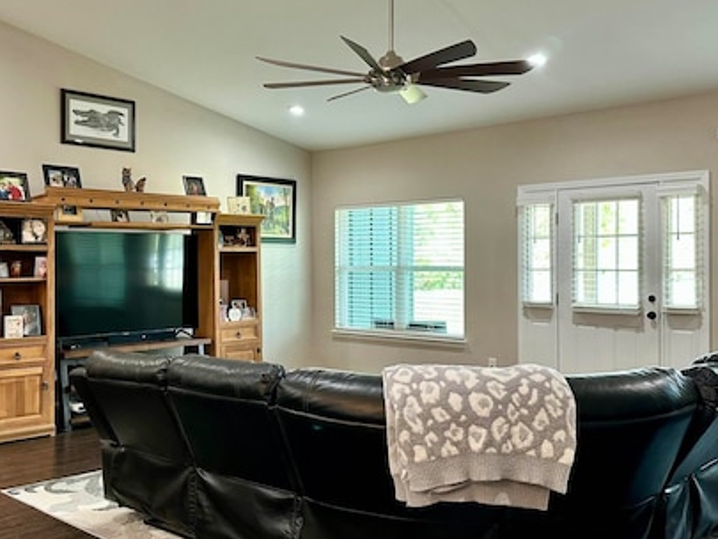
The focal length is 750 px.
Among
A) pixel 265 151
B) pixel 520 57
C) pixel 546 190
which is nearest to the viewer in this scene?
pixel 520 57

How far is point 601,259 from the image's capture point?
679 centimetres

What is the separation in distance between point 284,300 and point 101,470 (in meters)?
4.43

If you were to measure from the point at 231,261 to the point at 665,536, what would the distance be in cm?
567

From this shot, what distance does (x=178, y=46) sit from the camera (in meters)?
6.30

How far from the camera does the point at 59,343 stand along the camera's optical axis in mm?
6228

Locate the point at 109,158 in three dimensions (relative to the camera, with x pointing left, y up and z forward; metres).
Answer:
(2.38, 1.06, 6.98)

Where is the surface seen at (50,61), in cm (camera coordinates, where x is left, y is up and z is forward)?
(277, 187, 653)

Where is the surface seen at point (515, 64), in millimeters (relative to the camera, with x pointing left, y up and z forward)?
(-790, 1044, 3877)

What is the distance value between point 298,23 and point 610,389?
3953mm

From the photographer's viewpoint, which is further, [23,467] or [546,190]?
[546,190]

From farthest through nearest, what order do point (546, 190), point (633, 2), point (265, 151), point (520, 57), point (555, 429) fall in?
point (265, 151), point (546, 190), point (520, 57), point (633, 2), point (555, 429)

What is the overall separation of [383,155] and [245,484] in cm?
572

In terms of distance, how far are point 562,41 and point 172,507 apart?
4.19 meters

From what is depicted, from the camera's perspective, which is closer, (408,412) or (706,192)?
(408,412)

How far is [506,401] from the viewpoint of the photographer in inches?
105

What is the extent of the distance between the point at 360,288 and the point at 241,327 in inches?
65.5

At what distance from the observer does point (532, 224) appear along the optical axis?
726 cm

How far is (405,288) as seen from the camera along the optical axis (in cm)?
833

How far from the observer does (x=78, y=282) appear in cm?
637

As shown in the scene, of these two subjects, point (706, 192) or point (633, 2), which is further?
point (706, 192)

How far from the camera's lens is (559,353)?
7.08 meters

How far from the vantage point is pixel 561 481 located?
2.61 meters
